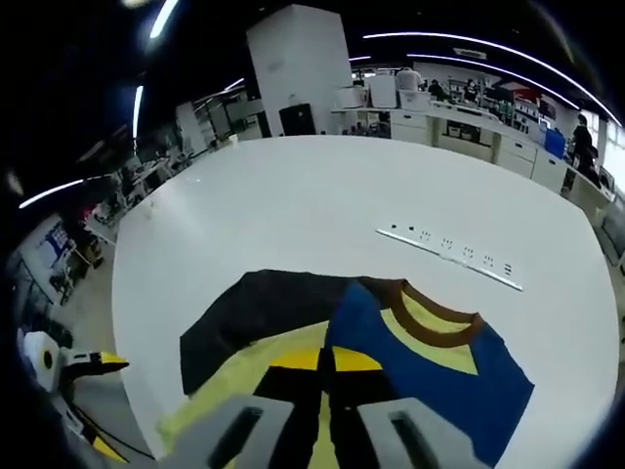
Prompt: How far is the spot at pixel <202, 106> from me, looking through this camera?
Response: 390.8 cm

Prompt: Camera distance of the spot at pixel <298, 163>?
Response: 69.4 cm

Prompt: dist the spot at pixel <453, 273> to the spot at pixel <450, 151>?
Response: 63.0 cm

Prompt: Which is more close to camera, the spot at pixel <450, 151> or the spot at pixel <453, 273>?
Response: The spot at pixel <453, 273>

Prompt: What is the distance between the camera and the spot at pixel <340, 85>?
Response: 207.9 cm

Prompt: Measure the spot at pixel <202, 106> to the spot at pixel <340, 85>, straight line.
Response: 437.0 cm

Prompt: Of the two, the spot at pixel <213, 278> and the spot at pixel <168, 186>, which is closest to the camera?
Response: The spot at pixel <213, 278>

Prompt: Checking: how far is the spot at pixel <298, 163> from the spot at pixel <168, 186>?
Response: 100.1 cm

